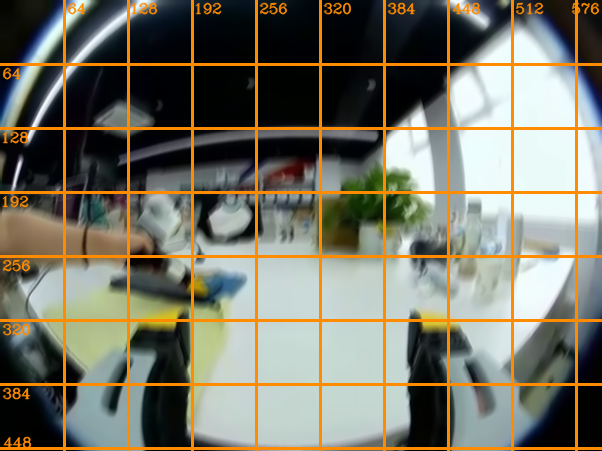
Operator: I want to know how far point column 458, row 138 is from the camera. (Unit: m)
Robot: Roughly 1.62 m from the viewpoint.
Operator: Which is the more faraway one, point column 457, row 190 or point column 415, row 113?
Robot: Farther: point column 415, row 113
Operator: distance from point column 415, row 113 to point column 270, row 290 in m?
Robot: The distance is about 3.52 m.
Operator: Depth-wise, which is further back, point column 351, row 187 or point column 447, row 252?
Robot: The farther one is point column 351, row 187.
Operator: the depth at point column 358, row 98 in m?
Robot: It's about 2.48 m away.
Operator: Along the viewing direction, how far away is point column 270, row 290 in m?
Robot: 0.41 m from the camera.
